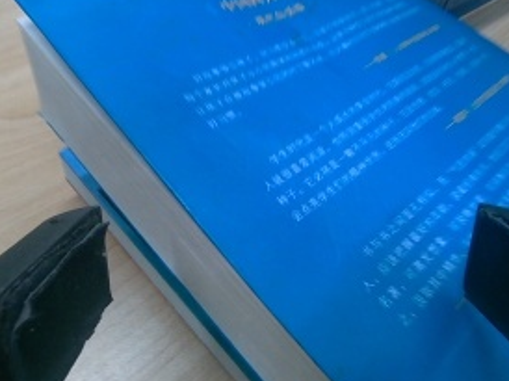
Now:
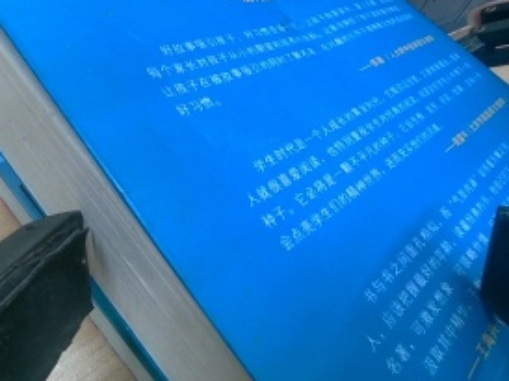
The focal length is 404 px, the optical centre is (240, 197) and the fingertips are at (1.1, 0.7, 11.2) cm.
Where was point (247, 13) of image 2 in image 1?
[263, 35]
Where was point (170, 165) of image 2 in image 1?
[204, 162]
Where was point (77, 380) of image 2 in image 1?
[154, 341]
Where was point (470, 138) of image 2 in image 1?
[472, 115]
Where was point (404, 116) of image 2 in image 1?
[404, 103]
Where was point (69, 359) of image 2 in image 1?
[145, 326]
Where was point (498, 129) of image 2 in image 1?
[503, 103]
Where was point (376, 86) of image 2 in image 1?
[378, 80]
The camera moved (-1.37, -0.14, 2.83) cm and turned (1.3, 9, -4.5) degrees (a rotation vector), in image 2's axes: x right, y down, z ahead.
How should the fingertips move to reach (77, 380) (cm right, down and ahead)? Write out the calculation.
In image 1: (154, 341)
Lens distortion: small
Corrected for the turn = (154, 341) rotated by (-1.3, -9, 4.5) degrees = (71, 349)
Parallax in y = 349 − 380 = -31 px
Pixels from centre = 349 − 197 = 152 px
Depth = (focal length × move down − pixels from centre × move ahead) ÷ parallax = (404 × (-0.14) − 152 × 2.83) ÷ (-31) = (-56.56 − 430.16) ÷ (-31) = -486.72 ÷ (-31) = 15.7 cm
Right of the camera = (x − centre x) × depth ÷ focal length = (77 − 240) × 15.7 ÷ 404 = -6.3 cm
Down from the camera = (y − centre y) × depth ÷ focal length = (380 − 197) × 15.7 ÷ 404 = 7.1 cm
From the fingertips = (right, down, depth) − fingertips = (-6.3, 7.1, 15.7) − (1.1, 0.7, 11.2) = (-7.4, 6.4, 4.5) cm
Between the fingers? no
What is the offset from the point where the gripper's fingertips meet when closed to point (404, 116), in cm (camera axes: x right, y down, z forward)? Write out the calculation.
In image 1: (404, 103)
Lens distortion: small
Corrected for the turn = (404, 103) rotated by (-1.3, -9, 4.5) degrees = (339, 127)
Parallax in x = 339 − 404 = -65 px
Pixels from centre = 339 − 240 = 99 px
Depth = (focal length × move right − pixels from centre × move ahead) ÷ parallax = (404 × (-1.37) − 99 × 2.83) ÷ (-65) = (-553.48 − 280.17) ÷ (-65) = -833.65 ÷ (-65) = 12.8 cm
Right of the camera = (x − centre x) × depth ÷ focal length = (404 − 240) × 12.8 ÷ 404 = 5.2 cm
Down from the camera = (y − centre y) × depth ÷ focal length = (116 − 197) × 12.8 ÷ 404 = -2.6 cm
From the fingertips = (right, down, depth) − fingertips = (5.2, -2.6, 12.8) − (1.1, 0.7, 11.2) = (4.1, -3.3, 1.6) cm
Between the fingers? no
